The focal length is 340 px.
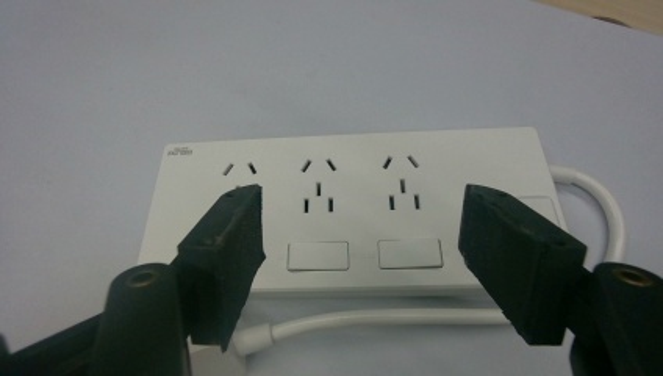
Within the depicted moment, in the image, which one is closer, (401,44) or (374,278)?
(374,278)

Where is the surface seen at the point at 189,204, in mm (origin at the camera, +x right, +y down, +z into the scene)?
(-76, 9, 184)

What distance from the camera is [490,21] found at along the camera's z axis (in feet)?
0.841

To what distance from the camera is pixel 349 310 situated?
17.1cm

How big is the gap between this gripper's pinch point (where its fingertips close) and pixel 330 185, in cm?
6.9

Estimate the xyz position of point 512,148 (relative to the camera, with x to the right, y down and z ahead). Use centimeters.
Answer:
(9.7, -2.1, 18.1)

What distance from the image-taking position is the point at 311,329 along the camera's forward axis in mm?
157

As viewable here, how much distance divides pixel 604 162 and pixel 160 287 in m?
0.239

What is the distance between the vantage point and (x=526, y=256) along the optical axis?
7.3 centimetres

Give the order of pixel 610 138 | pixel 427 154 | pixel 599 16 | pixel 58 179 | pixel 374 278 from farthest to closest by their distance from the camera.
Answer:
pixel 599 16 → pixel 58 179 → pixel 610 138 → pixel 427 154 → pixel 374 278

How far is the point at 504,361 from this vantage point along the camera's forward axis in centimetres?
16.1

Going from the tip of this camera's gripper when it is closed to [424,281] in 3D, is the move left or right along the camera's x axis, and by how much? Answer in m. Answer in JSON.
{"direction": "right", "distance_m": 0.034}

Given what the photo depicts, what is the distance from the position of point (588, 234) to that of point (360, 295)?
12.9 centimetres

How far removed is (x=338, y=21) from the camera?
271mm

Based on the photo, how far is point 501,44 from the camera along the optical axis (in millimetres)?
245

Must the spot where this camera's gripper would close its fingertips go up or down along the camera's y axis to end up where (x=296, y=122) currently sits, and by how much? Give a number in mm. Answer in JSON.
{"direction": "up", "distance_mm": 50}

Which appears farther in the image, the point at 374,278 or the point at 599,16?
the point at 599,16

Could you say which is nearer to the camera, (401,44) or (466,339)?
(466,339)

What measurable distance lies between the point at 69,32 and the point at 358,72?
0.843ft

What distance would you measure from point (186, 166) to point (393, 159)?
4.60 inches

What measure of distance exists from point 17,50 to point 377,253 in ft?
1.138

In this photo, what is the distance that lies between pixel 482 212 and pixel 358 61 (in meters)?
0.191

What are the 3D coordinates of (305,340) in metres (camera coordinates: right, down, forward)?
(-0.013, 0.078, 0.172)

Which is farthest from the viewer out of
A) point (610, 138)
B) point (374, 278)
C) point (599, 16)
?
point (599, 16)

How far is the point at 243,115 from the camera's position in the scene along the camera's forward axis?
0.238m

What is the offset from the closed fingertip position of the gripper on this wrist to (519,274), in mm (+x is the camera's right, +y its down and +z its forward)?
(33, 13, -38)

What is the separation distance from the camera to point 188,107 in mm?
245
